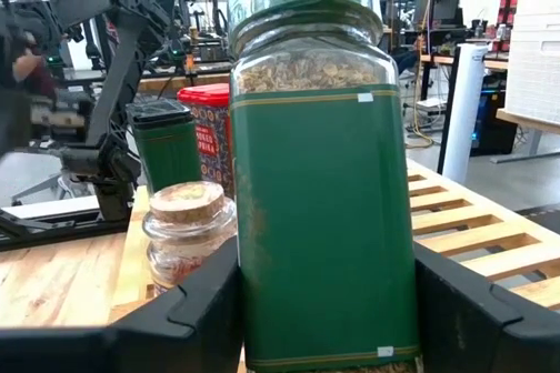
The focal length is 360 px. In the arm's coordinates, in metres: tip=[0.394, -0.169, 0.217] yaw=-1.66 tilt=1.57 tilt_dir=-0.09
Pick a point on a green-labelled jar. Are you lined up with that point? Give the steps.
Green-labelled jar: pixel (323, 200)
Spot straight below the gripper: (320, 260)
Gap right in the image ~ 0.000 m
Gap up in the image ~ -0.018 m, after correcting for the viewing angle (in raw pixels, the point is above the landing spot)
Image right, in the arm's axes = (cos(yaw), sin(yaw)) = (cos(-1.66), sin(-1.66)) = (-0.089, -0.996)
Image up, in the arm's axes = (-sin(yaw), cos(yaw)) = (0.996, -0.089)
Move = gap right * image right + gap up * image up = 0.000 * (-0.089, -0.996) + (-0.018) * (0.996, -0.089) = (-0.018, 0.002) m
Target = tip + move = (0.394, -0.169) + (-0.018, 0.002) = (0.376, -0.167) m
Distance to move = sqrt((-0.018)**2 + 0.002**2) = 0.018 m
Lined up (within 0.02 m)? 0.018 < 0.02, so yes
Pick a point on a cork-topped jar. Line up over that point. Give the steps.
Cork-topped jar: pixel (188, 231)
Spot straight below the gripper: (320, 260)
Gap right in the image ~ -0.048 m
Gap up in the image ~ 0.032 m
Image right, in the arm's axes = (cos(yaw), sin(yaw)) = (cos(-1.66), sin(-1.66)) = (-0.089, -0.996)
Image up, in the arm's axes = (-sin(yaw), cos(yaw)) = (0.996, -0.089)
Move = gap right * image right + gap up * image up = -0.048 * (-0.089, -0.996) + 0.032 * (0.996, -0.089) = (0.036, 0.045) m
Target = tip + move = (0.394, -0.169) + (0.036, 0.045) = (0.430, -0.124) m
Distance to move = sqrt(0.036**2 + 0.045**2) = 0.058 m
Lined up before the move (within 0.02 m)? 0.058 >= 0.02, so no
